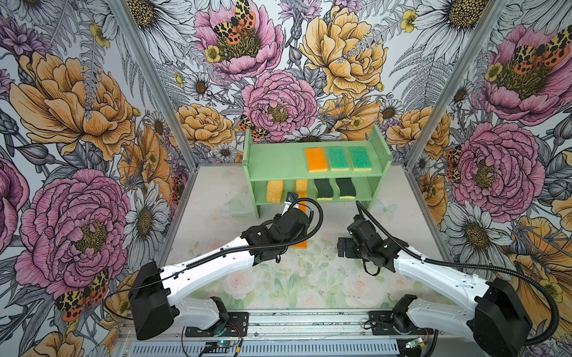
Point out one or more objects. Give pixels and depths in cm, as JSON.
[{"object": "orange scrub sponge top", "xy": [317, 162], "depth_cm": 84.2}, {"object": "aluminium front rail", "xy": [278, 324], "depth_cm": 76.5}]
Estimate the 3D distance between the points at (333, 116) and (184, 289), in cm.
91.5
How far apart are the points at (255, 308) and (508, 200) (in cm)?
89.6
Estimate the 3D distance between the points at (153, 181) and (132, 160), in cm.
14.5
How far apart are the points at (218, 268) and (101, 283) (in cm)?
47.3
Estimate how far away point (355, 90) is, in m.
0.978
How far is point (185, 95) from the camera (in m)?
0.983
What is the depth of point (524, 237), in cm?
66.3
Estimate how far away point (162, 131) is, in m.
0.994
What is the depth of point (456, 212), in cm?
93.4
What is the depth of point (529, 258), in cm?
64.8
